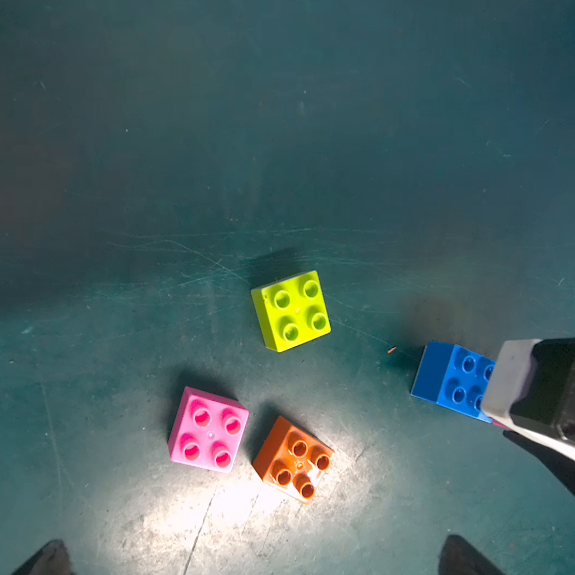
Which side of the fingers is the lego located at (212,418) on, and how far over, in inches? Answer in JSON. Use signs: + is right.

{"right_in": -0.9}

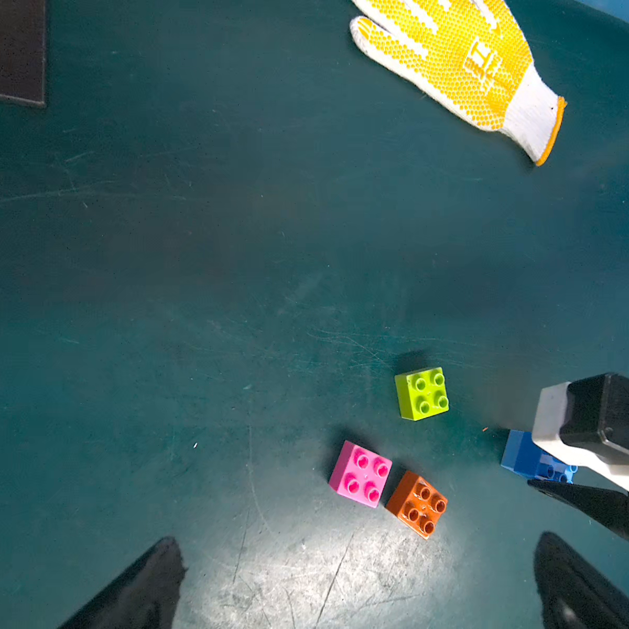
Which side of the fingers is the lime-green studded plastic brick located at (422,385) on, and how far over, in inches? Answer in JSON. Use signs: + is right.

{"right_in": 1.8}

